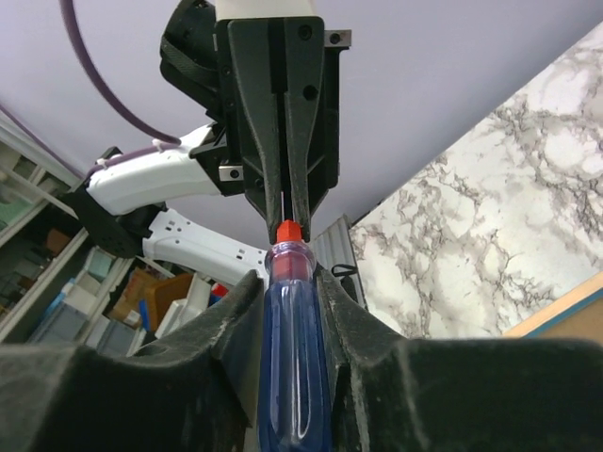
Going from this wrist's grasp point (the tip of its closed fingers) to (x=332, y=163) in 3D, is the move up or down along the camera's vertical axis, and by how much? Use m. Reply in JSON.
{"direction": "up", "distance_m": 0.061}

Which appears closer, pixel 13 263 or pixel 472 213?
pixel 472 213

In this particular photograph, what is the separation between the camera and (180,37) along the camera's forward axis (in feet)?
0.883

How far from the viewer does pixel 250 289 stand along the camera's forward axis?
0.381ft

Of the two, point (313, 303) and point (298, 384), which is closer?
point (298, 384)

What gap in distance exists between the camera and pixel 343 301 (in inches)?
4.06

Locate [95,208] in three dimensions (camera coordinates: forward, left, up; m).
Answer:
(0.445, 0.254, 0.024)

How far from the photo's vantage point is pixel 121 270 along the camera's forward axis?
2456 mm

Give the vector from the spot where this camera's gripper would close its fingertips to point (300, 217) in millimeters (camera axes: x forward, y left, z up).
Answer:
(21, -4, 25)

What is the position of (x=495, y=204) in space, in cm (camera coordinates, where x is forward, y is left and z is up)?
(51.4, -26.7, 3.3)

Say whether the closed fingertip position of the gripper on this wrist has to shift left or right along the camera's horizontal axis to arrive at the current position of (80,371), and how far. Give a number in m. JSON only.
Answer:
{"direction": "left", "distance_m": 0.016}

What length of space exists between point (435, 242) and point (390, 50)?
0.347 metres

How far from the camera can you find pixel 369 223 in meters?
0.729

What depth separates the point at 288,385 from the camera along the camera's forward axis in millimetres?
93

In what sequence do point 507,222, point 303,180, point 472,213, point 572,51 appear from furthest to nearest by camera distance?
point 572,51, point 472,213, point 507,222, point 303,180

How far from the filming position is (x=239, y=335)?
0.316 ft

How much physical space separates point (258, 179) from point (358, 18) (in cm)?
52.2

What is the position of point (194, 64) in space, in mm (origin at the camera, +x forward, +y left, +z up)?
(280, 84, 126)

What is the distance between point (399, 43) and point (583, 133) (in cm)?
32.4

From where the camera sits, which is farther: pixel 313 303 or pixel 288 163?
pixel 288 163

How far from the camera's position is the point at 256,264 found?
1.658ft

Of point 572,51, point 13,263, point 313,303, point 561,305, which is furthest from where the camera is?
point 13,263

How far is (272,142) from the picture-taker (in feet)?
0.604

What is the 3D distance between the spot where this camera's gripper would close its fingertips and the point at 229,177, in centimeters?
11.6

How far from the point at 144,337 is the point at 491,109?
2312 mm

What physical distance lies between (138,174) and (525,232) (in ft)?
1.510

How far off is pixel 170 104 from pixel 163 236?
0.289 meters
